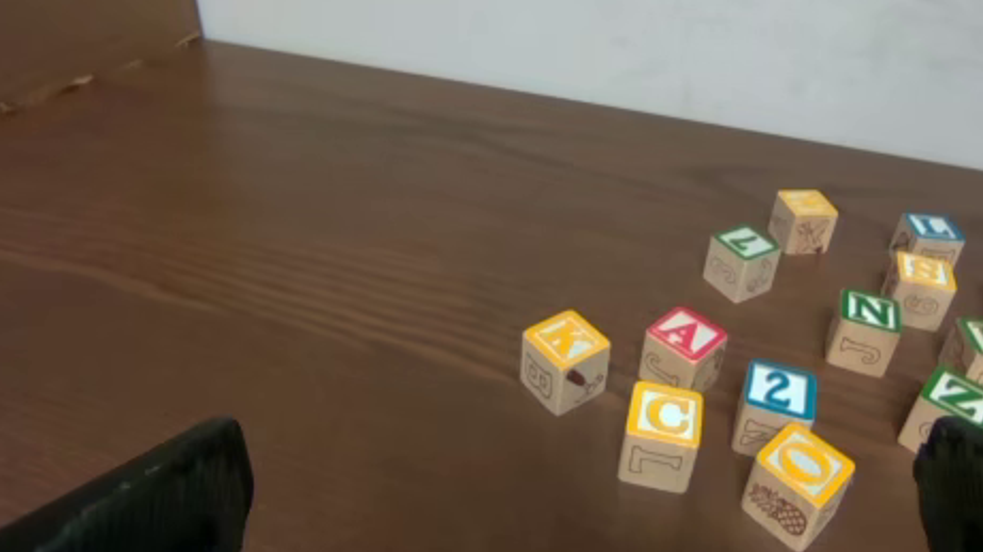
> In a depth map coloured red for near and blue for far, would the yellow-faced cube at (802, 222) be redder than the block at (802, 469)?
No.
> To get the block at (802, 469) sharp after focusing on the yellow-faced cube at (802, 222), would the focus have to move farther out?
No.
